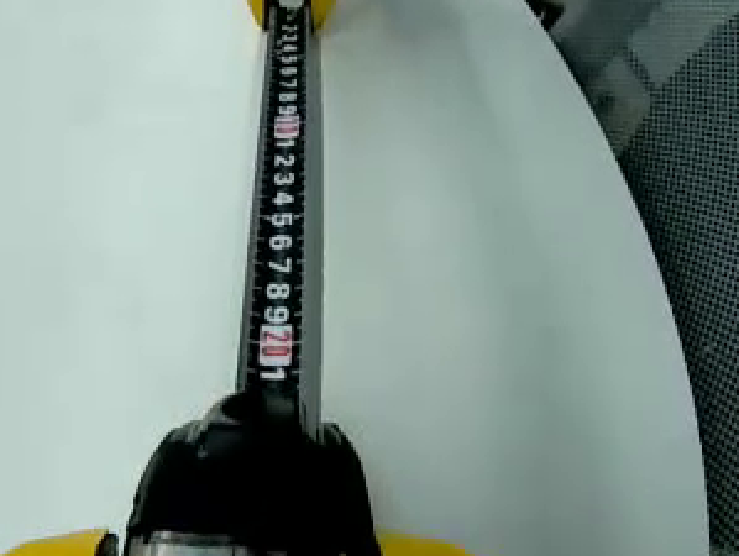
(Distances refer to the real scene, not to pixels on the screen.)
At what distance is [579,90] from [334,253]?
0.198m

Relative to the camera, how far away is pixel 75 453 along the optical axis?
14.5 centimetres

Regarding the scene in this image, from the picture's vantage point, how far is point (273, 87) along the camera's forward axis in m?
0.236

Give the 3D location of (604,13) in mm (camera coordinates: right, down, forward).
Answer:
(162, -168, 287)

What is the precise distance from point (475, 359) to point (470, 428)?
0.086ft

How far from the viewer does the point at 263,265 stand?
0.605 feet

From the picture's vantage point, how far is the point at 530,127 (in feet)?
0.857

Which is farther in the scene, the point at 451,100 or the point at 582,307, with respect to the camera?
the point at 451,100

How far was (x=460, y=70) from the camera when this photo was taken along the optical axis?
279mm

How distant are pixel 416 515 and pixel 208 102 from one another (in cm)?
20.5

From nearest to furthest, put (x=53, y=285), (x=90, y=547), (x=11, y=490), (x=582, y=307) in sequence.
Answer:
(x=90, y=547)
(x=11, y=490)
(x=53, y=285)
(x=582, y=307)

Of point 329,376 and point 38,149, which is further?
point 38,149

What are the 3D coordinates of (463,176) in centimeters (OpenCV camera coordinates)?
(4.4, -4.6, 23.4)

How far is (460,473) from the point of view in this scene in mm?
163

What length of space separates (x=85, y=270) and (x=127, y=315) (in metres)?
0.028

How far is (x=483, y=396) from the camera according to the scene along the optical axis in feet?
0.589

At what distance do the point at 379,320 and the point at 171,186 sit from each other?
104 millimetres

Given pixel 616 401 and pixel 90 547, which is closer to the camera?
pixel 90 547

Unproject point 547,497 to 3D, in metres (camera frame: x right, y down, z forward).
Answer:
(0.065, 0.074, 0.163)

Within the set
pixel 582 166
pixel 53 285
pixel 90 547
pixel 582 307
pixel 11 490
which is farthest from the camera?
pixel 582 166

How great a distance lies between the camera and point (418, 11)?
0.311m

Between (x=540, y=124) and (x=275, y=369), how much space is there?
19.3 cm

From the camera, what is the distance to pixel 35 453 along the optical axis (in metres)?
0.141
